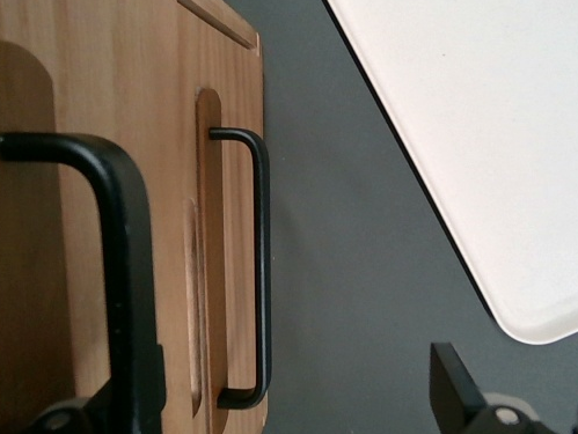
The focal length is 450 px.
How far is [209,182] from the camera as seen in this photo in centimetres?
24.9

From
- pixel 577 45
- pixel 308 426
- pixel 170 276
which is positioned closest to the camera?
pixel 170 276

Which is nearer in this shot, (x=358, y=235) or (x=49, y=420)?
(x=49, y=420)

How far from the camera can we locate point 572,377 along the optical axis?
1.192 feet

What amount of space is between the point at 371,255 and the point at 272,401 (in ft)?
0.555

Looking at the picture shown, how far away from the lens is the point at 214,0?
260mm

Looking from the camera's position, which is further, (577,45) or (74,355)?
(577,45)

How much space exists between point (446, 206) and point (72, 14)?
0.298 metres

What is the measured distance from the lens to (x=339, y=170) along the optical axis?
14.62 inches

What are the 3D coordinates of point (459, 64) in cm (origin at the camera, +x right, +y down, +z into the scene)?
(13.4, -12.0, 33.5)

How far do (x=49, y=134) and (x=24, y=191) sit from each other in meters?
0.019

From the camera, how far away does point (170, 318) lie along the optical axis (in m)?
0.216

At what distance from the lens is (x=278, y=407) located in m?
0.425

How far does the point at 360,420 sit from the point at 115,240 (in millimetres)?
366

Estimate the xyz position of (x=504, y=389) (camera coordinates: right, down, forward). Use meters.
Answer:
(0.187, 0.150, 0.377)

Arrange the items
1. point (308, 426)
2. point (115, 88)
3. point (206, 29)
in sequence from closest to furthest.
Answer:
point (115, 88) < point (206, 29) < point (308, 426)

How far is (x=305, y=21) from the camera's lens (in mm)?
354

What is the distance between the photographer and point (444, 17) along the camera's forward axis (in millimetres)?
331

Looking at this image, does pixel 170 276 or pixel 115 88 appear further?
pixel 170 276

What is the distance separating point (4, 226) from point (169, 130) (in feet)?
0.337

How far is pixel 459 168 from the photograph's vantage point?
0.349 meters

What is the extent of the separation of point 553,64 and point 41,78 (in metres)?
0.344

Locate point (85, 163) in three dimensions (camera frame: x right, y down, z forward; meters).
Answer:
(-0.048, -0.013, 0.109)
